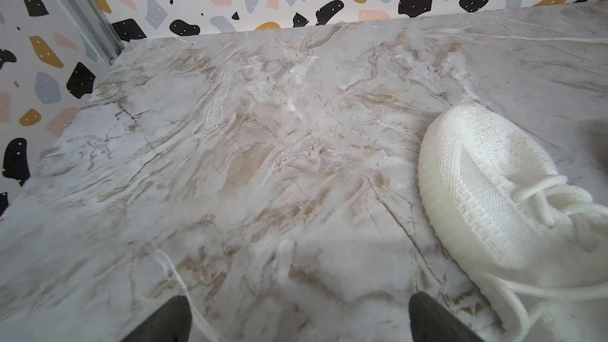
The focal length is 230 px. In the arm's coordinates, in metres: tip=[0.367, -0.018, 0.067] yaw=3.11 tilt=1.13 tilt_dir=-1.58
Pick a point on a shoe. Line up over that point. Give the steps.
Shoe: pixel (523, 229)
Going straight down, the gripper lands at: (302, 324)
Gap right in the picture ≈ 0.125 m
Gap up in the picture ≈ 0.037 m
Picture right, in the arm's axes = (cos(yaw), sin(yaw)) = (cos(3.11), sin(3.11)) = (-1.000, 0.032)
Picture up, in the arm's axes = (-sin(yaw), cos(yaw)) = (-0.032, -1.000)
Move = gap right × picture right + gap up × picture up = 0.125 × (-1.000, 0.032) + 0.037 × (-0.032, -1.000) = (-0.126, -0.033) m
New position = tip + move = (0.367, -0.018) + (-0.126, -0.033) = (0.241, -0.051) m
Length of the move = √((-0.126)² + (-0.033)²) = 0.130 m
Lined up before moving (within 0.02 m)? 0.130 ≥ 0.02, so no
